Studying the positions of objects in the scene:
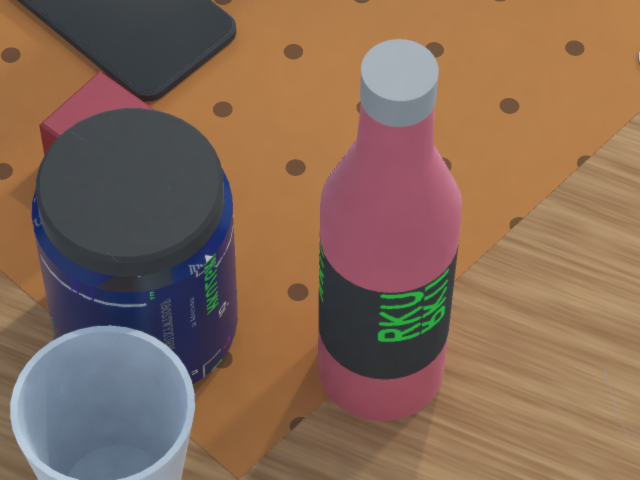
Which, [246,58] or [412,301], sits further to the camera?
[246,58]

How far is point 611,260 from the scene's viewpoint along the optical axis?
107.5 cm

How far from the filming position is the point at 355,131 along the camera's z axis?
111.5 centimetres

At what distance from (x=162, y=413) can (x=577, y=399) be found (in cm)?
19.9

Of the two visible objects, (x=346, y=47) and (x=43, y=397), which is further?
(x=346, y=47)

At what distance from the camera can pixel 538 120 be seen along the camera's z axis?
1.120m

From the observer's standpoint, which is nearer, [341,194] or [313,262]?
[341,194]

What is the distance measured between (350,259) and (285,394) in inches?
5.34

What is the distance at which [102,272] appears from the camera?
3.086ft

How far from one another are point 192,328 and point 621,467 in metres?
0.209

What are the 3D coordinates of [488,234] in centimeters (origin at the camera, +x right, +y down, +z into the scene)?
(8.3, -0.3, 108.2)

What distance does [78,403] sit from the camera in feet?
3.220

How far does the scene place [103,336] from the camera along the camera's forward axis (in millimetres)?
952

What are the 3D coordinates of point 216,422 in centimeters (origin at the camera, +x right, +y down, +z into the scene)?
(-4.8, 8.5, 102.4)

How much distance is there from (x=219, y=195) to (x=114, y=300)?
0.212 feet

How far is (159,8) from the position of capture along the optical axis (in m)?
1.147

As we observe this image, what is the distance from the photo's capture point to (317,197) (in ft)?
3.586
